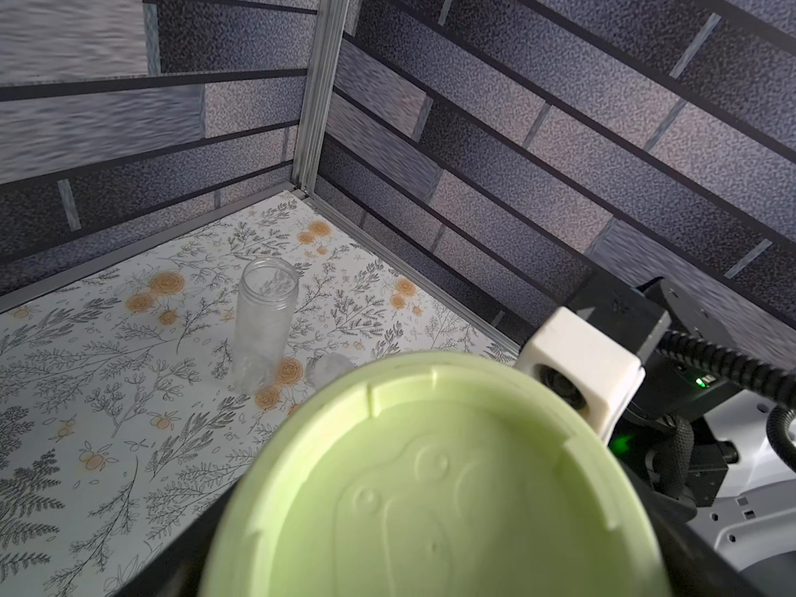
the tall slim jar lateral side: left
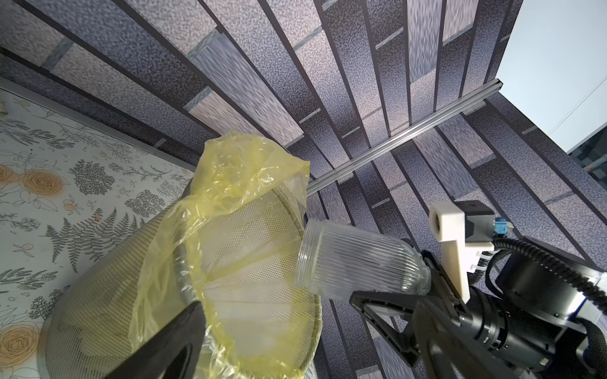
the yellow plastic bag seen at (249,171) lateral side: left
